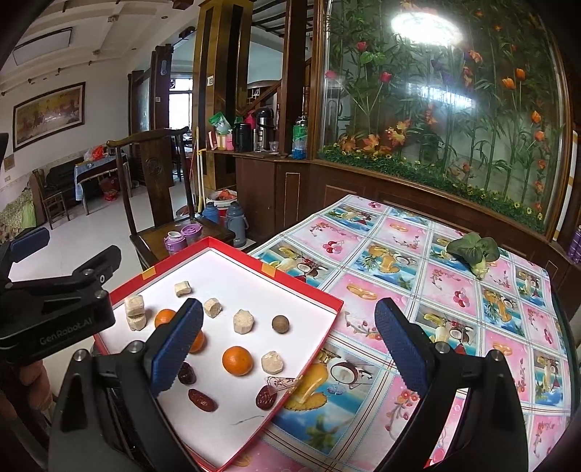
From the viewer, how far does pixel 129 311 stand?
0.213 metres

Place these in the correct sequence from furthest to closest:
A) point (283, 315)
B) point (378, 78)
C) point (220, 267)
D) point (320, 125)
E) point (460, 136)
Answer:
point (320, 125), point (378, 78), point (460, 136), point (220, 267), point (283, 315)

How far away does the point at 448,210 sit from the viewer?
106.7 centimetres

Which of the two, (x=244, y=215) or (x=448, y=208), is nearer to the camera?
(x=448, y=208)

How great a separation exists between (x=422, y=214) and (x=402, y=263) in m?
0.982

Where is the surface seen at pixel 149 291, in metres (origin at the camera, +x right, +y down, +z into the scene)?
(-0.212, 0.080, 0.287)

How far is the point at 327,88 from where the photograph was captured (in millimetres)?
1275

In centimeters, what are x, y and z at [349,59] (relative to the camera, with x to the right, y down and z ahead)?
(41.3, -120.8, 110.0)

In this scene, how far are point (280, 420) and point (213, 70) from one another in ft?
7.650

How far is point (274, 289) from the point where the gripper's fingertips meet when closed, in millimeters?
209

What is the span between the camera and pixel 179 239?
1.935ft

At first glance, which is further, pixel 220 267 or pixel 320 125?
pixel 320 125

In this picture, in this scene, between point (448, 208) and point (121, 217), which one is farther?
point (121, 217)

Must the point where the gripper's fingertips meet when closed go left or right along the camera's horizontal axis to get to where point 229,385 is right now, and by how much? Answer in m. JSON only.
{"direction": "left", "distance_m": 0.063}

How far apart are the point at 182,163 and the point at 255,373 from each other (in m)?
1.178

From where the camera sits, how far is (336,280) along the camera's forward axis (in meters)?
0.374

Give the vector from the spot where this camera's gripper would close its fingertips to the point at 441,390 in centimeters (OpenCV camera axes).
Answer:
(4.7, 1.1, -8.4)

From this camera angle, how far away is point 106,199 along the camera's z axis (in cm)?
285.4

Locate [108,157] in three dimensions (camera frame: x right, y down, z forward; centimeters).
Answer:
(-285.5, -130.0, 250.6)

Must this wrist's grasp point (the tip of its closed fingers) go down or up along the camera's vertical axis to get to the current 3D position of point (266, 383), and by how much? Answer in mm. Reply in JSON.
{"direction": "down", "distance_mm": 118}

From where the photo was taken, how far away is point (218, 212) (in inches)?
68.85

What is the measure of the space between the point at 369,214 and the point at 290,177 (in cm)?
102.7

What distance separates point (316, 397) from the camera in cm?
19.6

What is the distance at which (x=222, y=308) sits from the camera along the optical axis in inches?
11.32

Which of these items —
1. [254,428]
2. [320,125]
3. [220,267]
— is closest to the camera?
[254,428]

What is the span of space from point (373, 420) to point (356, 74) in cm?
163.4

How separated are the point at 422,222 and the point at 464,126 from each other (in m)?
0.941
